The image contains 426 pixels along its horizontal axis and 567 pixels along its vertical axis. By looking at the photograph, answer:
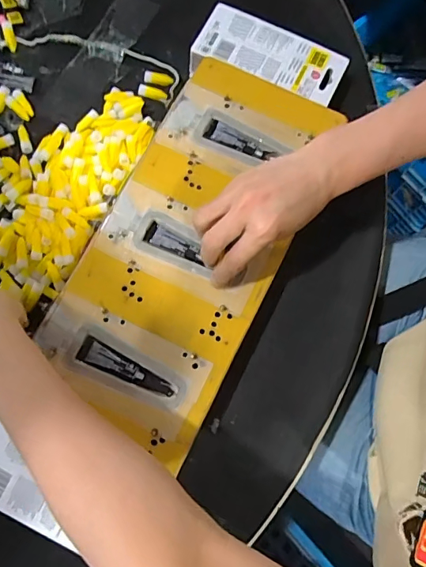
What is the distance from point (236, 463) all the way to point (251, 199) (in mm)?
244

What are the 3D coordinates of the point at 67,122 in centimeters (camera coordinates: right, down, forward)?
(-16.1, -17.9, 49.1)

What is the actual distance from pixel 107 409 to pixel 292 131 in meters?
0.321

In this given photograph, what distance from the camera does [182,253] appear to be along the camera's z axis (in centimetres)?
42.0

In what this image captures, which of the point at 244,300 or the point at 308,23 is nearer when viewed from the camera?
the point at 244,300

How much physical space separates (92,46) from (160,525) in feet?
1.620

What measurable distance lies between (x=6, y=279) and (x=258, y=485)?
31.4cm

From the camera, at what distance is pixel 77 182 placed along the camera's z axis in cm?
44.9

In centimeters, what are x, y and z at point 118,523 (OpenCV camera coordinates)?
(-5.3, 13.5, 25.0)

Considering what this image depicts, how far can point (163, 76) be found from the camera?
19.58 inches

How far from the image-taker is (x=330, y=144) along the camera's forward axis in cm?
35.7

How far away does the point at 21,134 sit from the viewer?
0.479 metres

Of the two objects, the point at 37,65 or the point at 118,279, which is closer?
the point at 118,279

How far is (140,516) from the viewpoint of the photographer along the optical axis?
0.831ft

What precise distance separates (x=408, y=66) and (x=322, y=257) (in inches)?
23.46

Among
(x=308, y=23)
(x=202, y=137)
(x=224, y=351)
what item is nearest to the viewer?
(x=224, y=351)

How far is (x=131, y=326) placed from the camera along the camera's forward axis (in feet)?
1.330

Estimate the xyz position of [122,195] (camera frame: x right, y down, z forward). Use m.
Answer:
(-0.088, -0.085, 0.427)

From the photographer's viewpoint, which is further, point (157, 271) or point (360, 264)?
point (360, 264)

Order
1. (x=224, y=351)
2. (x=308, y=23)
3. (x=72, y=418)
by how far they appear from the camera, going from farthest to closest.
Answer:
(x=308, y=23) → (x=224, y=351) → (x=72, y=418)

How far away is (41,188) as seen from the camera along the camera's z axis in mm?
445

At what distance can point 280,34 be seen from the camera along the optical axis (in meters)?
0.487

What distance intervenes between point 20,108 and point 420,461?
0.501m
